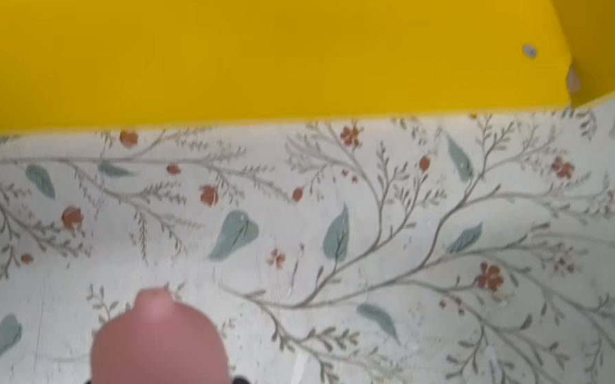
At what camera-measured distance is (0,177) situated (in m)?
0.220

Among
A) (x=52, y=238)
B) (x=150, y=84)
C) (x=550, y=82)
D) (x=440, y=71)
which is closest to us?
(x=52, y=238)

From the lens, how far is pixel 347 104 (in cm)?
30.0

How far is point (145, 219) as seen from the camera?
9.71 inches

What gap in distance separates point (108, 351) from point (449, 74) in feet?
0.967

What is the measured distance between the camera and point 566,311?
33.0 cm

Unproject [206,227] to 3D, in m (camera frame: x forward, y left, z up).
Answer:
(0.259, 0.057, -0.019)

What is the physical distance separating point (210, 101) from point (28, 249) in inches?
5.04

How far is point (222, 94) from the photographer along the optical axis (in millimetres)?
271

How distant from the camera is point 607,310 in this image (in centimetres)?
33.9

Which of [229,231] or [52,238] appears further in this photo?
[229,231]

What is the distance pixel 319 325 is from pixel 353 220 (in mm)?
59

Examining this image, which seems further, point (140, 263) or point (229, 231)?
point (229, 231)

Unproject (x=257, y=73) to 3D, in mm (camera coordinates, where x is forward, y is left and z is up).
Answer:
(283, 30, 67)

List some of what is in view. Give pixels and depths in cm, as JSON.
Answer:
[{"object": "pink pig", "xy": [158, 357], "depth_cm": 8.1}]

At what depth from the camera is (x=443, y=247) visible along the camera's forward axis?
0.311 meters

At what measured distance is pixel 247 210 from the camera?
0.270m

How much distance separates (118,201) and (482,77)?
0.241 metres
